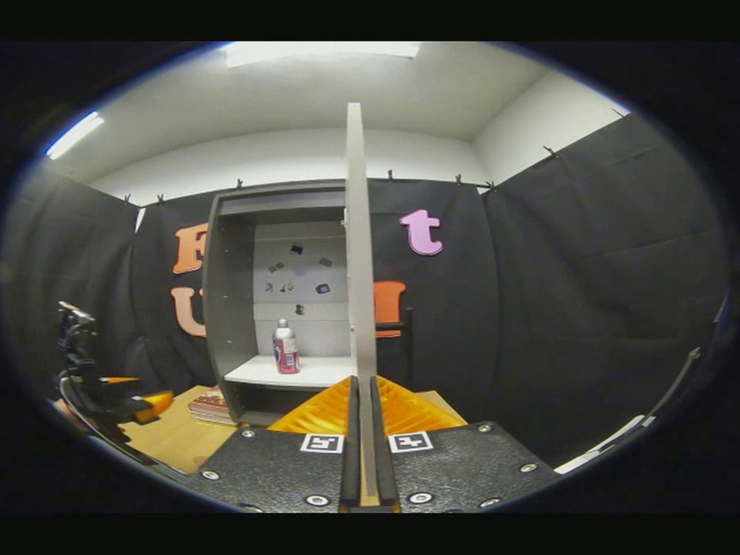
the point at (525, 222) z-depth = 85.4 centimetres
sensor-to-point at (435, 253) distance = 101.3 centimetres
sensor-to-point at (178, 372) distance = 76.7 centimetres
